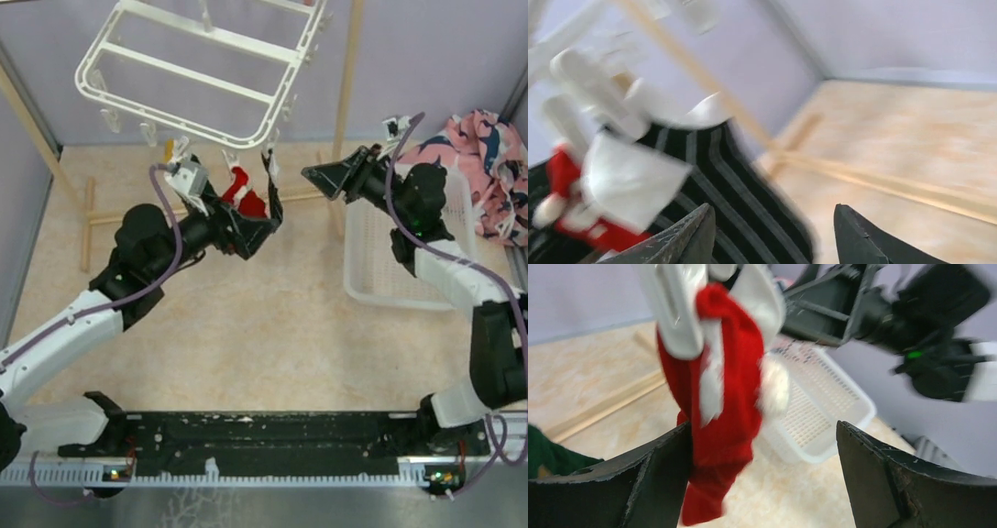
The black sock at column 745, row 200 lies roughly eight centimetres from the fingertips.
